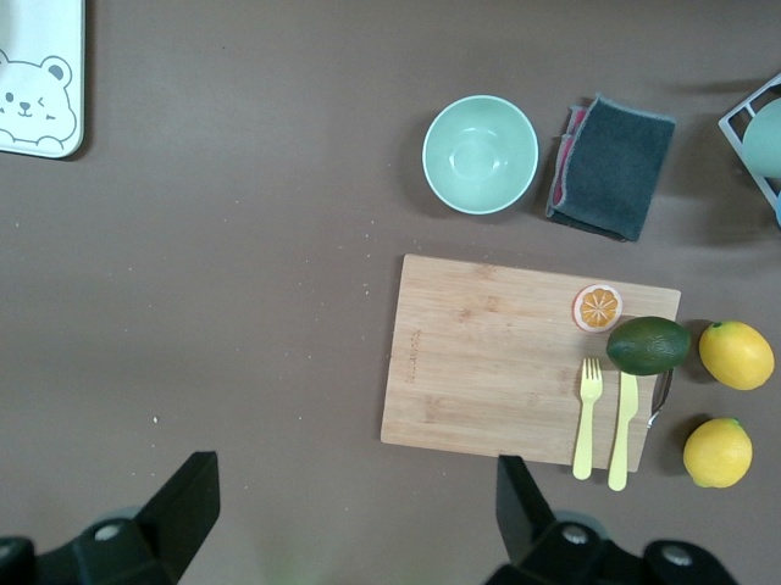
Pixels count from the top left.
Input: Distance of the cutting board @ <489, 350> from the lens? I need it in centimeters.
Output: 56.6 centimetres.
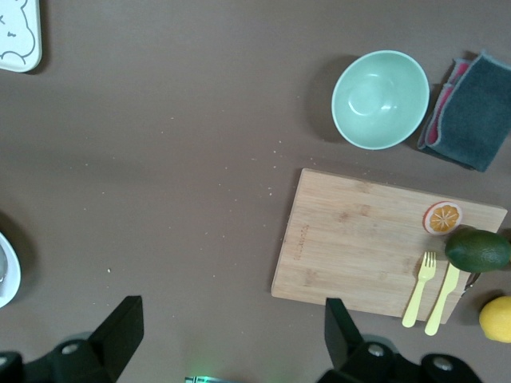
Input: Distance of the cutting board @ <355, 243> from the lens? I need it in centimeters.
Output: 50.3 centimetres.
